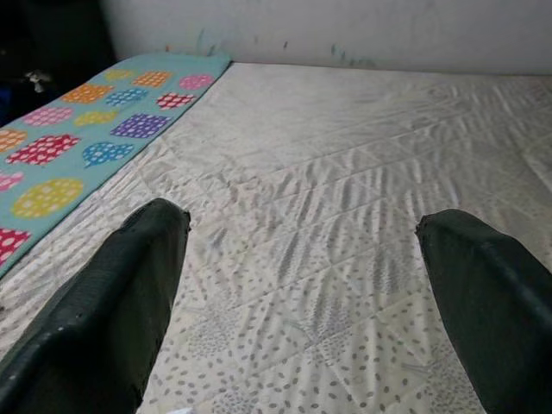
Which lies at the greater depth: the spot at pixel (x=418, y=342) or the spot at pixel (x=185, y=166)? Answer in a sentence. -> Of the spot at pixel (x=418, y=342) and the spot at pixel (x=185, y=166), the more distant from the viewpoint is the spot at pixel (x=185, y=166).
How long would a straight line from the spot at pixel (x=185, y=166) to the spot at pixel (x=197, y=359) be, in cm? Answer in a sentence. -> The spot at pixel (x=185, y=166) and the spot at pixel (x=197, y=359) are 47 cm apart.
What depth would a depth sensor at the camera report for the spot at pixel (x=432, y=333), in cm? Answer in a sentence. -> The spot at pixel (x=432, y=333) appears at a camera distance of 46 cm.
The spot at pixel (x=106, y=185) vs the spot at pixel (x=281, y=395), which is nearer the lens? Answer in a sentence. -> Looking at the spot at pixel (x=106, y=185) and the spot at pixel (x=281, y=395), what sits nearer the lens is the spot at pixel (x=281, y=395).
